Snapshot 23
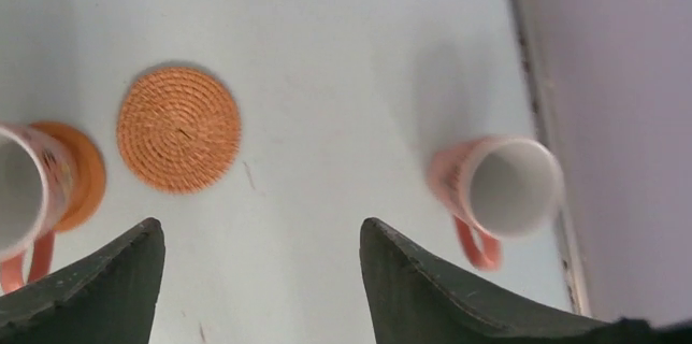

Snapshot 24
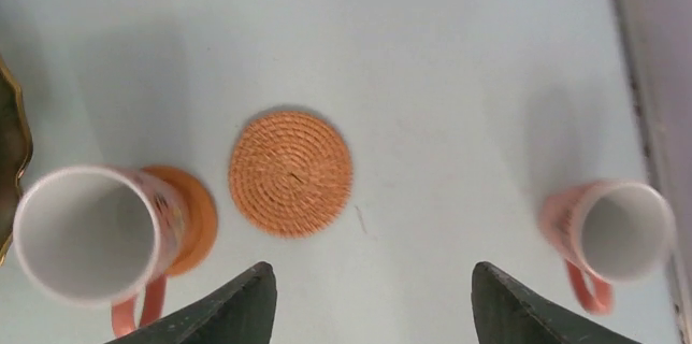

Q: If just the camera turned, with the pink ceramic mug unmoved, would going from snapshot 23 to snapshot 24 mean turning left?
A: yes
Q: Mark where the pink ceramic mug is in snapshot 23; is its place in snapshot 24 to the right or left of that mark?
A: right
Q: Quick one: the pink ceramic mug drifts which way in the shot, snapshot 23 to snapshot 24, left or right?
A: right
